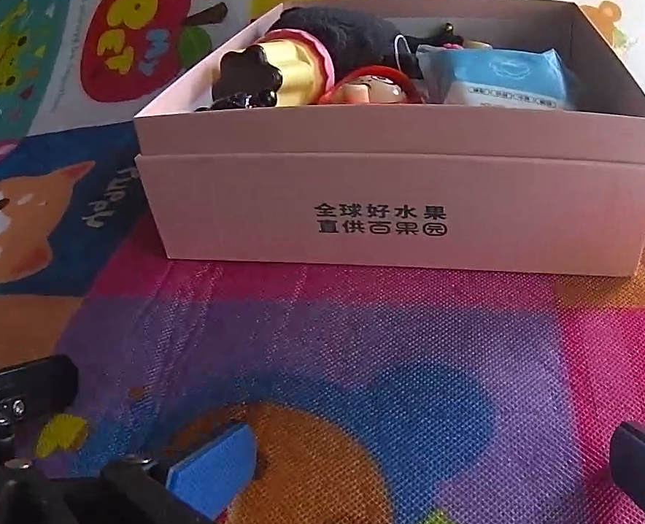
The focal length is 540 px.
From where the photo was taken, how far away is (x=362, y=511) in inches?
5.45

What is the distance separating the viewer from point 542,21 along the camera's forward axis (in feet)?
1.007

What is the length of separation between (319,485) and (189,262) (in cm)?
12.5

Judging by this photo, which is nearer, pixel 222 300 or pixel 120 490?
pixel 120 490

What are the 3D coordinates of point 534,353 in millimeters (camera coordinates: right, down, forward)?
(70, 31, 171)

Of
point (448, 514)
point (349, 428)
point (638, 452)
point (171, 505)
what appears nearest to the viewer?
point (171, 505)

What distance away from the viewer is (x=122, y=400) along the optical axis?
18.2 centimetres

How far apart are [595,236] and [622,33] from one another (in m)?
0.260

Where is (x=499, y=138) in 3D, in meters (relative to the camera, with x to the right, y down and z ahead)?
(0.057, -0.042, 0.171)

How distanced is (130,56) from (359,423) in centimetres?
39.3

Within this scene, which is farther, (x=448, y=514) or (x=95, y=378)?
(x=95, y=378)

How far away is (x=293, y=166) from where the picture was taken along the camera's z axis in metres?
0.195

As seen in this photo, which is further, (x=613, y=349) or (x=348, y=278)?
(x=348, y=278)

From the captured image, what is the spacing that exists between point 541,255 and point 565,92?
0.272 feet

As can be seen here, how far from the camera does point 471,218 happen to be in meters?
0.191

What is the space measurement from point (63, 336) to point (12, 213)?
15.0cm

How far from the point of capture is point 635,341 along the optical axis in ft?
0.544

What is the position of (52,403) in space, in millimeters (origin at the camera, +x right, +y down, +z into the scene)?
(-99, 48, 174)

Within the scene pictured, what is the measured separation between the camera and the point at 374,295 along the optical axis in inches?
8.08

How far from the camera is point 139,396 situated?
18.2 centimetres

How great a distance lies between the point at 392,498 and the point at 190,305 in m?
0.115

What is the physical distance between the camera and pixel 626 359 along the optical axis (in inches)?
6.36

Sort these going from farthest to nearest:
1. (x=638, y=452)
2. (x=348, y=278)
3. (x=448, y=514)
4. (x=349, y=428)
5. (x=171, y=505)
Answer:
(x=348, y=278)
(x=349, y=428)
(x=448, y=514)
(x=638, y=452)
(x=171, y=505)
